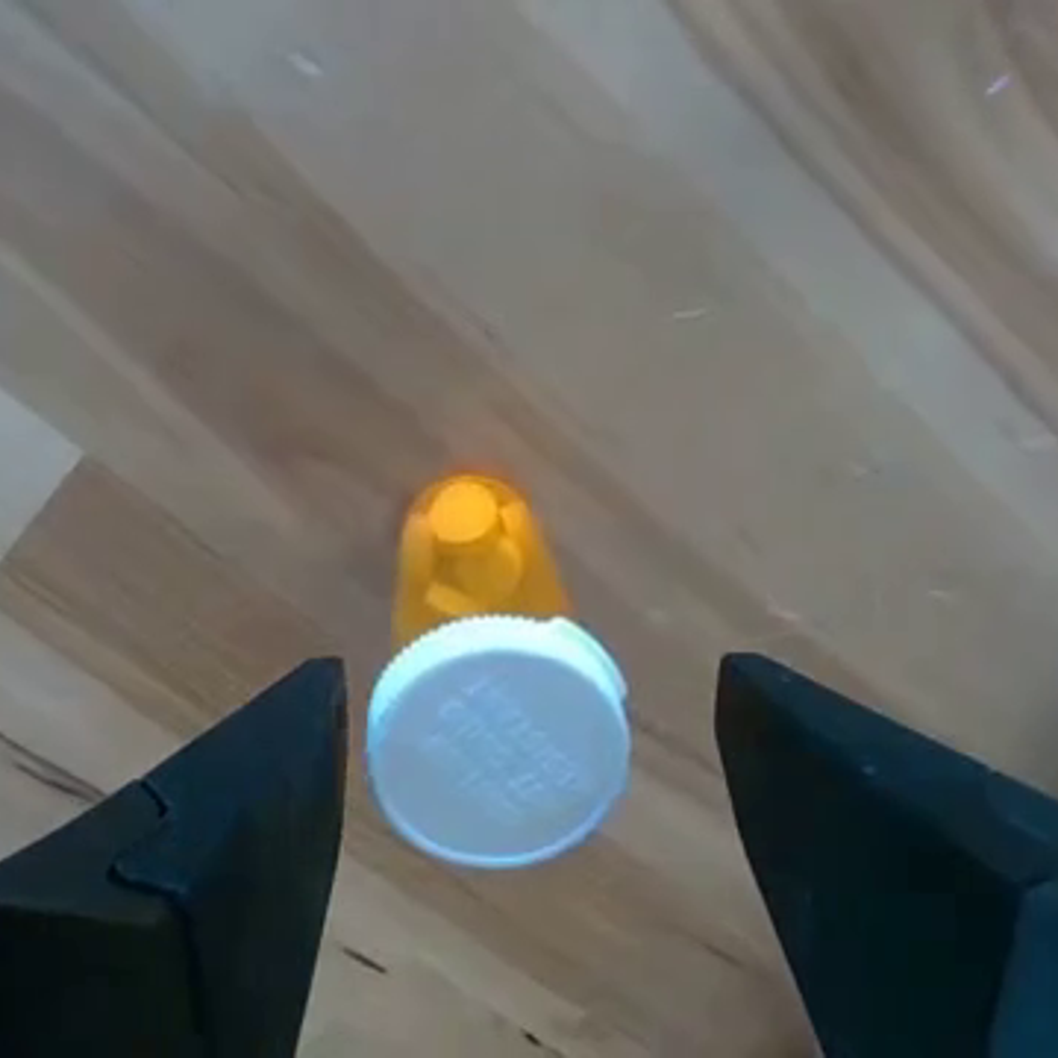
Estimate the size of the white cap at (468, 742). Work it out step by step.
Physical size ≈ 2.4 cm
Edge pixels: (368, 742), (627, 742)
Size in the image = 627 − 368 = 259 px
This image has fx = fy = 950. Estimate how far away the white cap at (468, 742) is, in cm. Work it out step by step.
Depth = focal length × physical size ÷ size in the image = 950 × 2.4 ÷ 259 = 8.8 cm
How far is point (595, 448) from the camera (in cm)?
14.3
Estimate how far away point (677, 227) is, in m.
0.13
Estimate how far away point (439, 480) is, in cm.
14.4
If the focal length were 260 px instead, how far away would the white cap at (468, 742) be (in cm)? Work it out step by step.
Depth = focal length × physical size ÷ size in the image = 260 × 2.4 ÷ 259 = 2.4 cm
